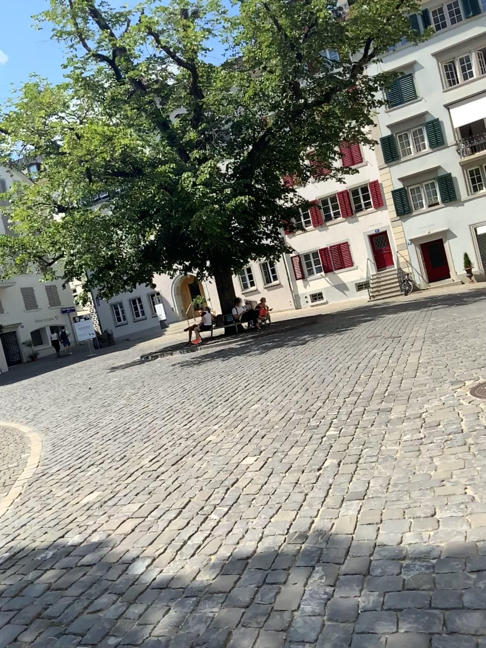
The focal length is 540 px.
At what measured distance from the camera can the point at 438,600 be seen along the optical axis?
2.19 meters

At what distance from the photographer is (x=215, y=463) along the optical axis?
4609 millimetres

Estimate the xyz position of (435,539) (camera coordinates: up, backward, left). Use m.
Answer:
(-1.06, -2.66, -0.94)

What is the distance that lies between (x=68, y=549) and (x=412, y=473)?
2.26 metres

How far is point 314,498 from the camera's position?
344 centimetres

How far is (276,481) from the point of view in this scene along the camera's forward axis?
12.7ft

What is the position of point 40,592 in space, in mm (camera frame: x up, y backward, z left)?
(-1499, -3006, 1129)

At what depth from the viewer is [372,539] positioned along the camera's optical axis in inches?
110

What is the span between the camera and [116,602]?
276 centimetres

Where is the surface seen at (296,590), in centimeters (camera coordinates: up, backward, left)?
(-124, -250, -24)

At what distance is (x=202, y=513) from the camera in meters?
3.61

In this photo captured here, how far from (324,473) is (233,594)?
55.0 inches

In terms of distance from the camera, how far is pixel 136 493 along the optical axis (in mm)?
4285

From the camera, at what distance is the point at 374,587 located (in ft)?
7.77
